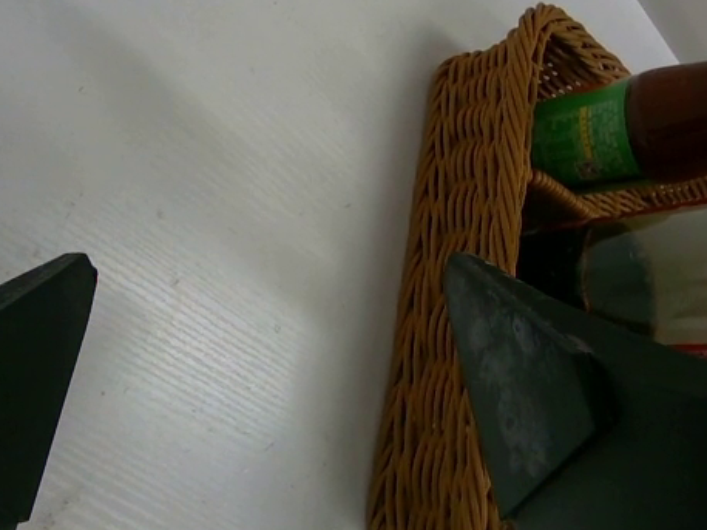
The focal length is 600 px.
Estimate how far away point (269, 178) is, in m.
0.26
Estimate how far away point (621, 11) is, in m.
0.51
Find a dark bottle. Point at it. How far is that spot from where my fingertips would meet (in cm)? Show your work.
Where the fingertips would meet: at (265, 267), depth: about 14.9 cm
Dark bottle: at (692, 121), depth: about 24.6 cm
Ahead = object depth - fingertip depth = 24.6 - 14.9 = 9.7 cm
Right of the fingertips: about 17.3 cm
Down from the fingertips: about -4.9 cm
Distance = sqrt(ahead^2 + right^2 + down^2) = sqrt(9.7^2 + 17.3^2 + (-4.9)^2) = 20.4 cm
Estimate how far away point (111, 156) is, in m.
0.22
